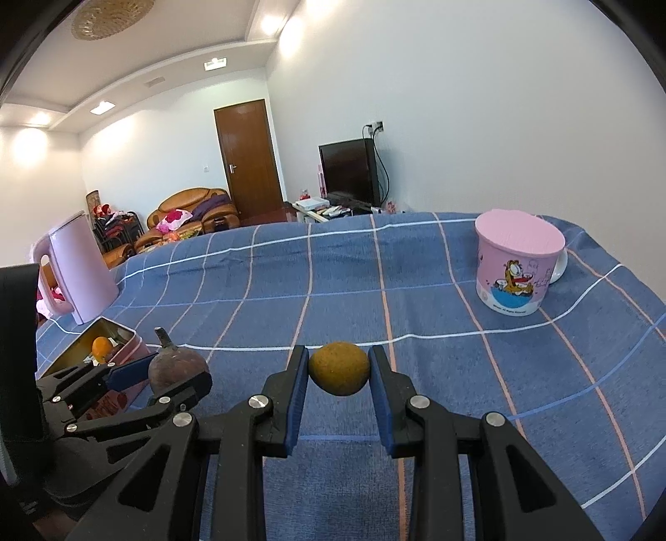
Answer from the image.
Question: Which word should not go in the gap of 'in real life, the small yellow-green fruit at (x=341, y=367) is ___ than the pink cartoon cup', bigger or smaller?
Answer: bigger

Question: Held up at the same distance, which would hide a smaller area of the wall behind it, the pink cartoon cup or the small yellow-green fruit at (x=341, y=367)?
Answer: the small yellow-green fruit

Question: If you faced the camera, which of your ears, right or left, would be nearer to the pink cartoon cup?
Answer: left

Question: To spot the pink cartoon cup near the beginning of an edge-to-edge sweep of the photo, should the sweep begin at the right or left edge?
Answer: right

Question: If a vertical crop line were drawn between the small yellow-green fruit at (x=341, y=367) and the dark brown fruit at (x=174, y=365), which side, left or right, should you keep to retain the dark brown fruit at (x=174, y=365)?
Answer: left

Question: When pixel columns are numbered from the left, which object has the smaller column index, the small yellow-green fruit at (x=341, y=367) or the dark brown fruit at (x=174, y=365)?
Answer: the dark brown fruit

